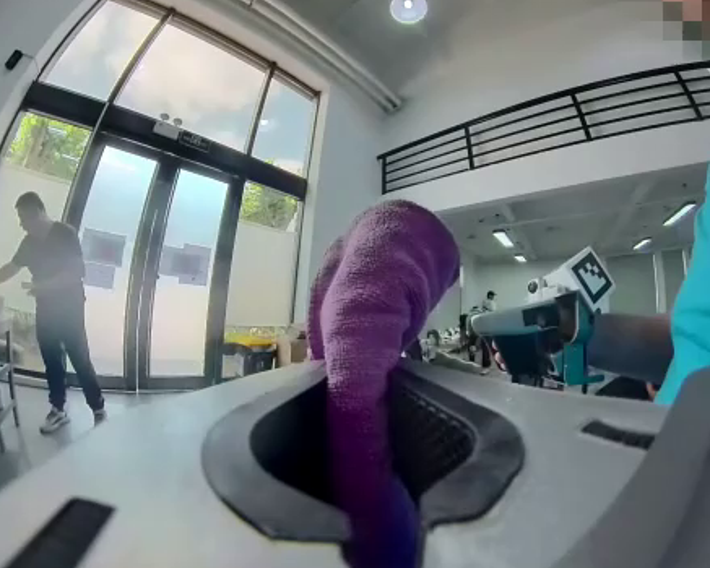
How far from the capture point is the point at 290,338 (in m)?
2.472

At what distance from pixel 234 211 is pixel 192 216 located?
46.3cm

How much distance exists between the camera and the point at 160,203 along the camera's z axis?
1.892 meters

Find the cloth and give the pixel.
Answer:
(374, 378)

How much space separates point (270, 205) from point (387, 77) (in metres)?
3.626

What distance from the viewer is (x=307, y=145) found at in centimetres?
314.1

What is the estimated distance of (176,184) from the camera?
78.22 inches

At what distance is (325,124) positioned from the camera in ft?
9.822

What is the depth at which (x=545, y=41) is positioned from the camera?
1.857 metres

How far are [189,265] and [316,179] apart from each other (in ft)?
6.042

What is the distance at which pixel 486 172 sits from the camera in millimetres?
2519

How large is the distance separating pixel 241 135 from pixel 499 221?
13.611 feet

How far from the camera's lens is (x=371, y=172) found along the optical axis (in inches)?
145.03

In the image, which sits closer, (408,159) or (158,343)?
(158,343)

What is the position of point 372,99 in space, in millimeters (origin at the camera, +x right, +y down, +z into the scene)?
(331, -3226, 3566)

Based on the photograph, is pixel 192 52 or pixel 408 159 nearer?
pixel 192 52

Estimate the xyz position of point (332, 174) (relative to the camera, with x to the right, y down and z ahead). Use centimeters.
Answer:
(-31.3, -149.3, 312.1)

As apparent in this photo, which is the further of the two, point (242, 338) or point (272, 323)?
point (272, 323)
